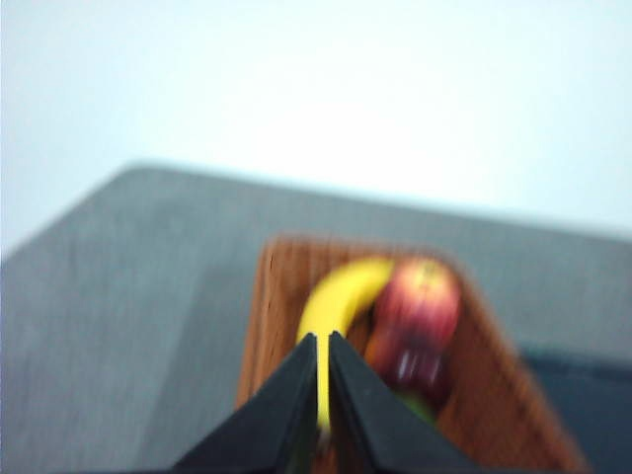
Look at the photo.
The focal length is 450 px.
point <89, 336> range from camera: 36 centimetres
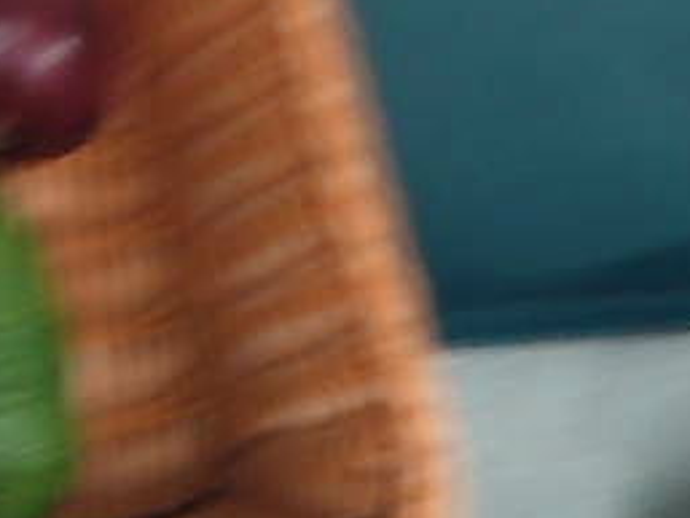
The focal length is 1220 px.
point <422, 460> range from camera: 26 centimetres
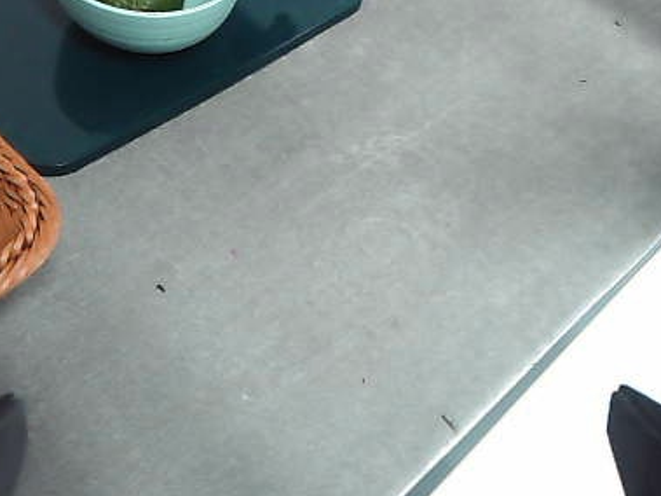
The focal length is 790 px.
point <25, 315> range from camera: 38 centimetres
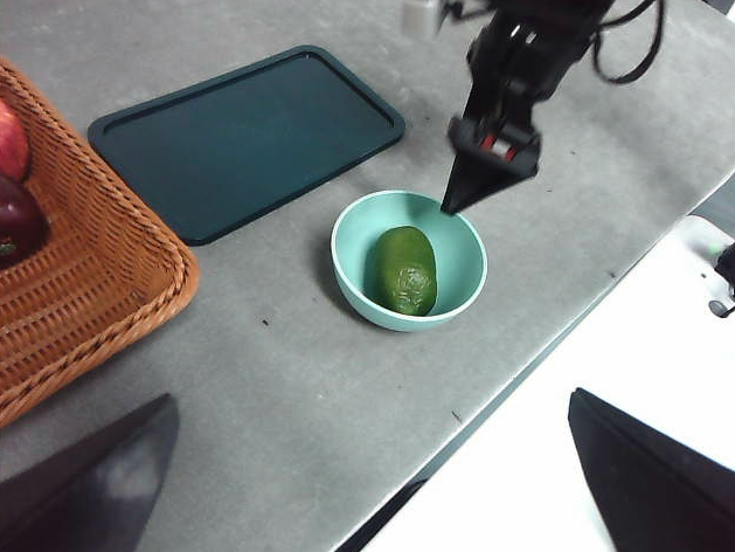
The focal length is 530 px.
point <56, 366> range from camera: 30 centimetres
